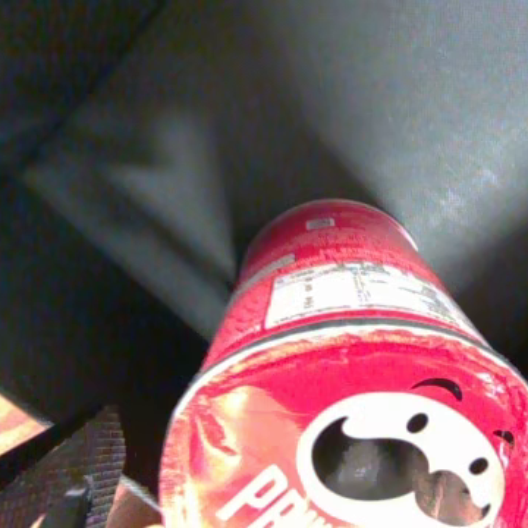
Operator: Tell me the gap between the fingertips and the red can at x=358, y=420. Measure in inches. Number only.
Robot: 1.1
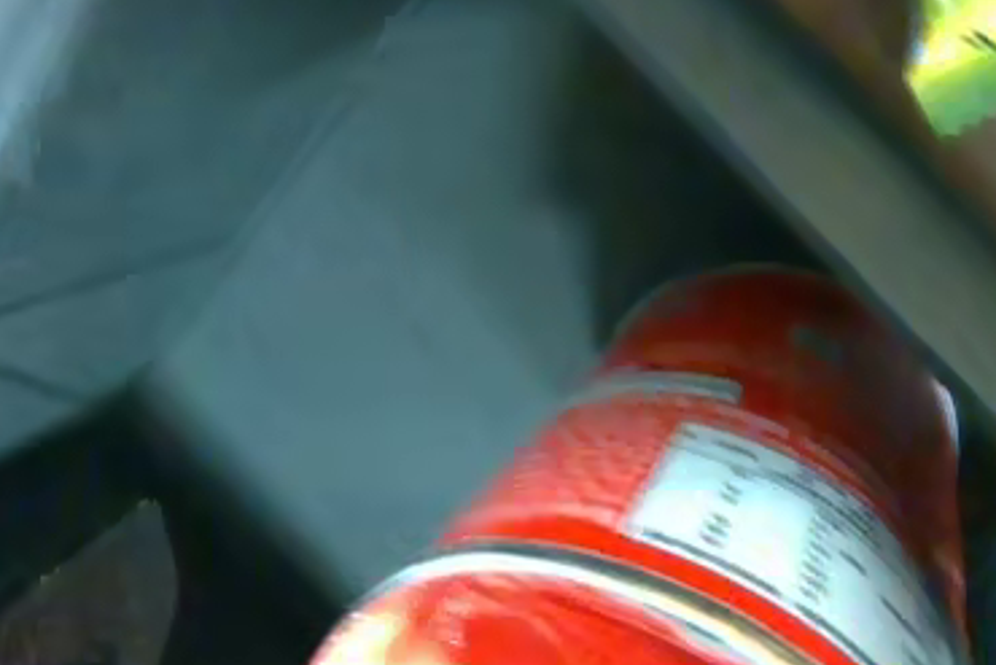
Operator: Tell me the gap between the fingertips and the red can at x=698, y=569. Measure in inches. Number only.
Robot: 0.9
